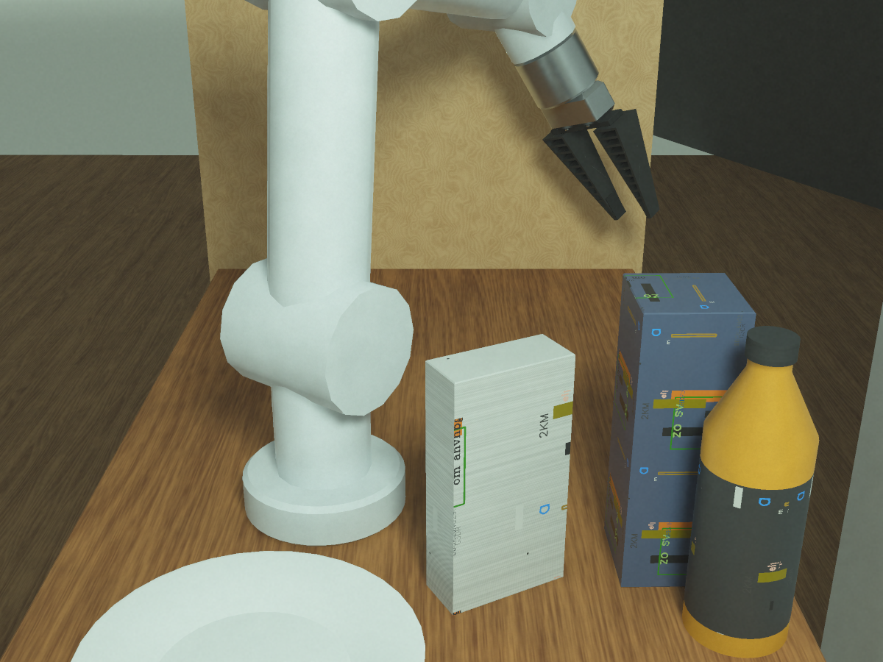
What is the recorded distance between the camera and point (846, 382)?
9.310 ft

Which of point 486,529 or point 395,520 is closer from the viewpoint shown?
point 486,529

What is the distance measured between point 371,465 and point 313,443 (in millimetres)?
66

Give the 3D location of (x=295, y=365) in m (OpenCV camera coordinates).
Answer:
(-0.100, 0.024, 0.726)

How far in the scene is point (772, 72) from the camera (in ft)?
15.413

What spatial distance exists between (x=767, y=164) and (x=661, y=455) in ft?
14.524

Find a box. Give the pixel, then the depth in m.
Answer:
(497, 469), 0.677 m

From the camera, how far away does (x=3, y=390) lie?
2.789m

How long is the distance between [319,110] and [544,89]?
0.436 m

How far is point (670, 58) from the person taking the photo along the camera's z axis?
17.355 feet

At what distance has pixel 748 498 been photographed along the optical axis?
2.046 ft

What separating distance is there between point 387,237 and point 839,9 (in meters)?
3.641

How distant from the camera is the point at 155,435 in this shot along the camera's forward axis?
0.931m

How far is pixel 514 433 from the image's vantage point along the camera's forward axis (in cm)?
67.4

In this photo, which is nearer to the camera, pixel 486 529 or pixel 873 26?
pixel 486 529

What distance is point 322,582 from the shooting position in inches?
28.19

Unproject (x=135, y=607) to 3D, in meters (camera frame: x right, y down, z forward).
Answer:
(-0.198, 0.180, 0.686)
